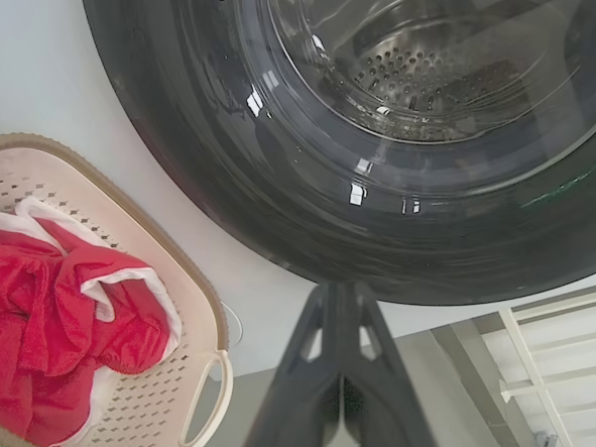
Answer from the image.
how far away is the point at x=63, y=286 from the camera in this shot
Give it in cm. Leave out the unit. 40.8
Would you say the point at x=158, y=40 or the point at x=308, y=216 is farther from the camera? point at x=308, y=216
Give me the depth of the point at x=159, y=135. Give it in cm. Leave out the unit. 39.7
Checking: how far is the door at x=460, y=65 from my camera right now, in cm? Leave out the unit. 37.7
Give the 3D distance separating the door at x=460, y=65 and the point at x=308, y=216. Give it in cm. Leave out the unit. 17.5
